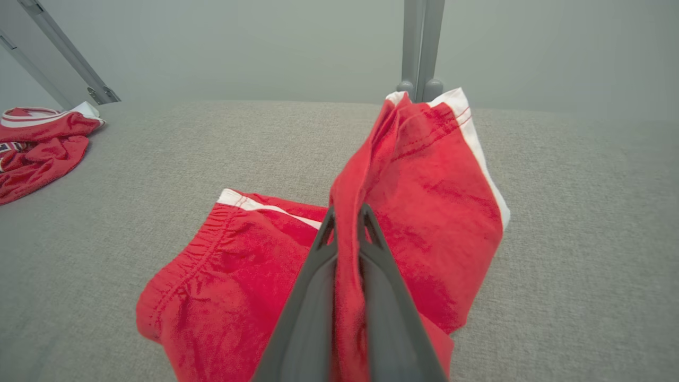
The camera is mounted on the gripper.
Give an estimate of the distance between the point at (122, 98) and the point at (118, 61). Measure in mm. Roughly is fine. Number only.
Answer: 155
Give an estimate of the distance between the point at (83, 324) and the point at (92, 147). Measure in mm. Roughly is fine. Number only.
Answer: 263
Give an estimate of the distance between the point at (119, 121) and the point at (176, 216). Measure in mm. Roughly is fine. Number only.
Answer: 268
How far into the scene is the point at (176, 216), counting from the camera, in mm? Roughly is fine. Number only.
Answer: 240
Which is closer: the point at (92, 147), the point at (83, 324)?
Answer: point at (83, 324)
The point at (290, 106) is how far from the camera, in mm? Roughly is fine. Number only.
Answer: 359
I want to know how far the point at (122, 98) is from the camera. Measure in mm. Roughly is fine. Number only.
Answer: 836
